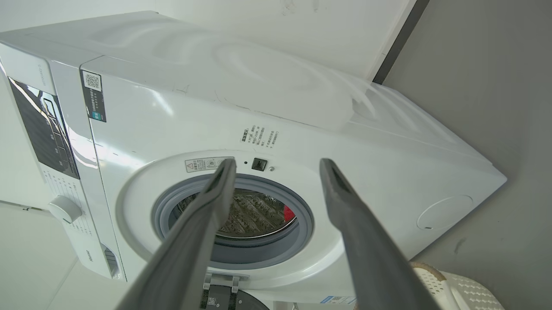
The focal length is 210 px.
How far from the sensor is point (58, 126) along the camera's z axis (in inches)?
11.42

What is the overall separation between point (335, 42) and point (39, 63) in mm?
785

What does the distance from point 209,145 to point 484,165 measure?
0.504m

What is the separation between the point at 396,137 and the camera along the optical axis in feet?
1.192

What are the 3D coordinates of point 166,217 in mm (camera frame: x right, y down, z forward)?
(-219, 132, 428)

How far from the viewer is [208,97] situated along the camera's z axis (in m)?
0.273

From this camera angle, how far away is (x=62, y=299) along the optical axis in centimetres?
89.1

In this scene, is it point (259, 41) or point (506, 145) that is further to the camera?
point (259, 41)

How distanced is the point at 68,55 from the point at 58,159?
0.181 m

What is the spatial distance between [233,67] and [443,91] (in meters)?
0.581

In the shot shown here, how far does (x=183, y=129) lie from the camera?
29.2 centimetres

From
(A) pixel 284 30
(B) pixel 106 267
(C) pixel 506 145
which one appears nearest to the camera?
(C) pixel 506 145

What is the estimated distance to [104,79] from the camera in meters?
0.249

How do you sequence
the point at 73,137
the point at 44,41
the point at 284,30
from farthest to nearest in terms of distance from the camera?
the point at 284,30 > the point at 73,137 > the point at 44,41

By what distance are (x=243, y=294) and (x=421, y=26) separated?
101.5cm

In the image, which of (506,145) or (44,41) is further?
(506,145)

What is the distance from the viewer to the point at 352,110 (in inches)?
16.58

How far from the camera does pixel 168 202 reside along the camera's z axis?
1.315ft

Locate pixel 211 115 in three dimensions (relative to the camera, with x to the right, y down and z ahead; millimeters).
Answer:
(-83, -48, 280)

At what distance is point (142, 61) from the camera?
29.7 cm

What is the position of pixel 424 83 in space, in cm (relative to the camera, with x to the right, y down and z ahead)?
(46.8, -21.2, 65.4)

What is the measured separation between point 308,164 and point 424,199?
0.247m

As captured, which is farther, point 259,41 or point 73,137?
point 259,41
